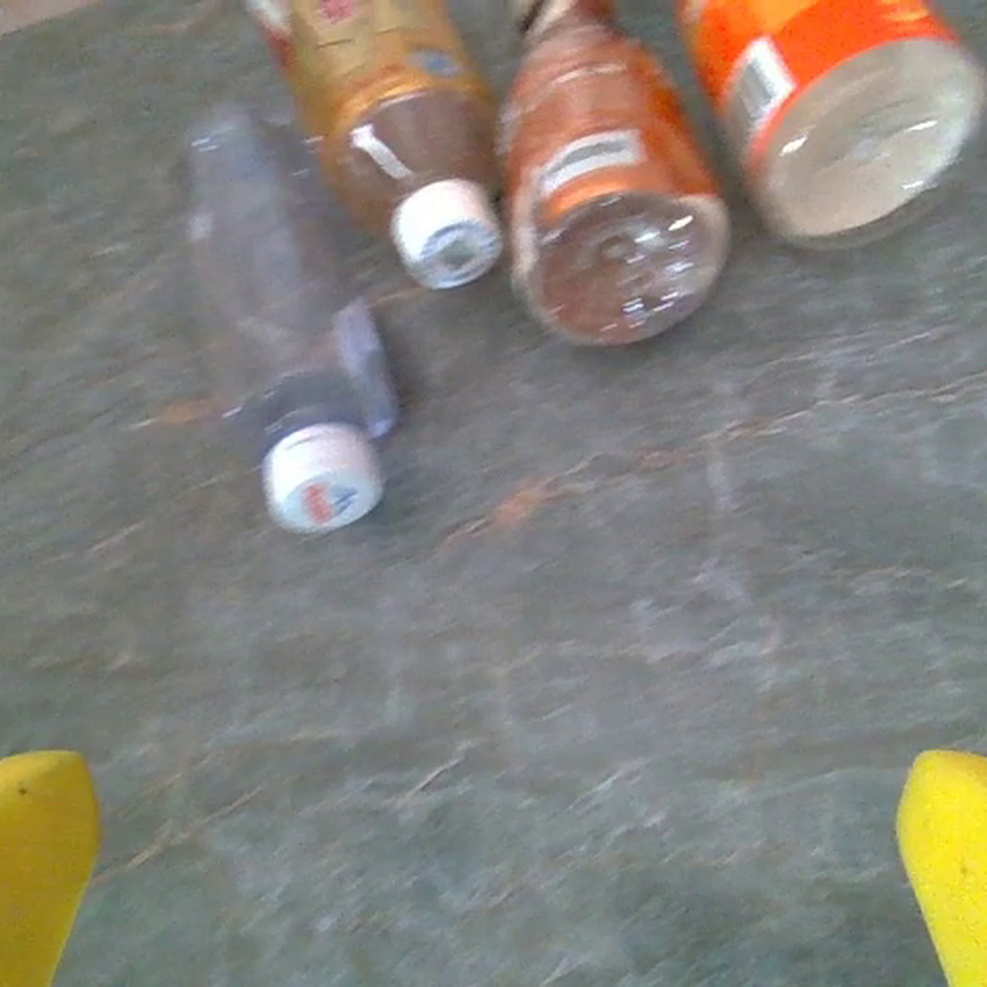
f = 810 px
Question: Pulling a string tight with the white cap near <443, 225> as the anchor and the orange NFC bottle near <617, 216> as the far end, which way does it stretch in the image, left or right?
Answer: Right

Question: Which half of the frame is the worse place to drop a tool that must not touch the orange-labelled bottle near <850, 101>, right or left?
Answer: Right

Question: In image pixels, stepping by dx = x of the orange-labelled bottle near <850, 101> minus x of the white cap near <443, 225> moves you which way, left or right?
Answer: Right

